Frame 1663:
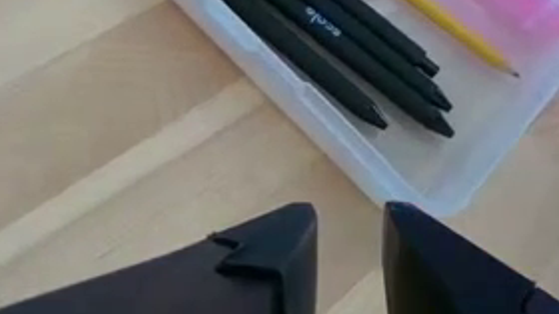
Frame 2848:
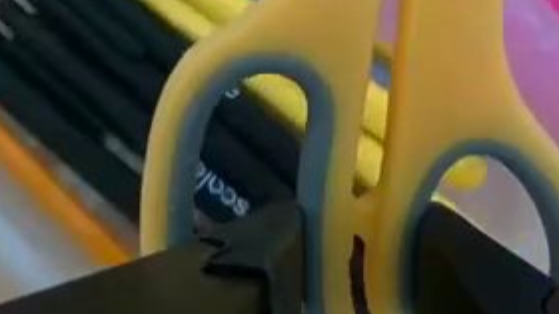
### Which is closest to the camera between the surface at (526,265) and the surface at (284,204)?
surface at (526,265)

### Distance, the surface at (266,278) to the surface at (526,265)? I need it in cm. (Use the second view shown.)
3.2

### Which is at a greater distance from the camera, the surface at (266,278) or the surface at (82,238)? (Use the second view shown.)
surface at (82,238)

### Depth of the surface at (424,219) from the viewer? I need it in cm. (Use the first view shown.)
9.8

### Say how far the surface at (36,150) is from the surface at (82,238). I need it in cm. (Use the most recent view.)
2.4

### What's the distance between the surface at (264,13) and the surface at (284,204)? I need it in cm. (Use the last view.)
3.2

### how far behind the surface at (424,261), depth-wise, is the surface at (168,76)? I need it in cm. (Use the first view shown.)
17.5

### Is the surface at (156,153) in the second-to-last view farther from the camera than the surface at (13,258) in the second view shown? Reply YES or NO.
YES.

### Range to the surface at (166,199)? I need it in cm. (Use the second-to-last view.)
23.6

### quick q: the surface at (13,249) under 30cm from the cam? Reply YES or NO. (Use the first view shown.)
YES.

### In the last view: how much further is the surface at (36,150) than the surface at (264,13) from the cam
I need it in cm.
6.6

